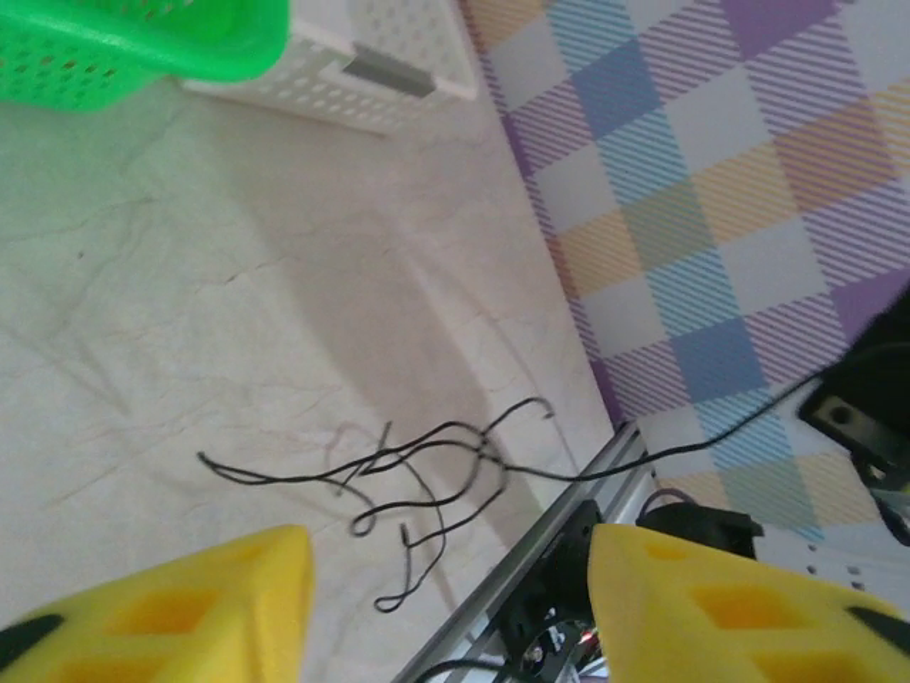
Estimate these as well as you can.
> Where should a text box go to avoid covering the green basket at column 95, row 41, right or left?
Right.
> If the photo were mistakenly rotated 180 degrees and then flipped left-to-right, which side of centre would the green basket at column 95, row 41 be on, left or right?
Left.
